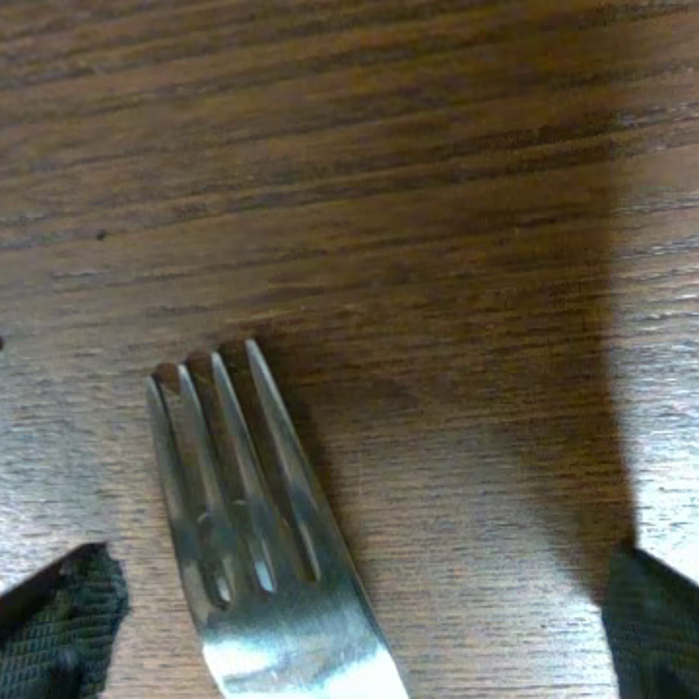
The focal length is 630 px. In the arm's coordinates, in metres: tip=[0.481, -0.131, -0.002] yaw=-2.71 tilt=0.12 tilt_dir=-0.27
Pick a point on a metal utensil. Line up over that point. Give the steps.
Metal utensil: pixel (294, 643)
Where the gripper would land: (354, 578)
Offset right in the picture ≈ -0.008 m
Offset up in the picture ≈ -0.007 m
Picture right, in the arm's axes = (cos(yaw), sin(yaw)) = (cos(-2.71), sin(-2.71)) = (-0.908, -0.418)
Picture up, in the arm's axes = (-sin(yaw), cos(yaw)) = (0.418, -0.908)
Move = offset right * picture right + offset up * picture up = -0.008 * (-0.908, -0.418) + (-0.007) * (0.418, -0.908) = (0.004, 0.010) m
New position = tip + move = (0.481, -0.131) + (0.004, 0.010) = (0.485, -0.121) m
Distance to move = sqrt(0.004^2 + 0.010^2) = 0.011 m
Lined up already (within 0.02 m)? 0.011 < 0.02, so yes
